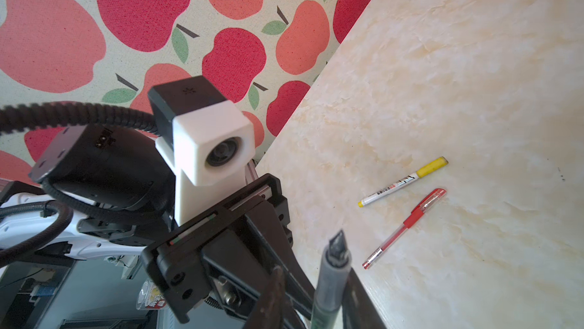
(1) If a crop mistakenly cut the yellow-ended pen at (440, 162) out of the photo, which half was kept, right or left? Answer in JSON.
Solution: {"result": "left"}
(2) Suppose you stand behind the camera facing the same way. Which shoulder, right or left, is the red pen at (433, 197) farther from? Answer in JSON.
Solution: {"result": "left"}
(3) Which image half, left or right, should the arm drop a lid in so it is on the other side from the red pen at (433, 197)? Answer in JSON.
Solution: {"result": "left"}
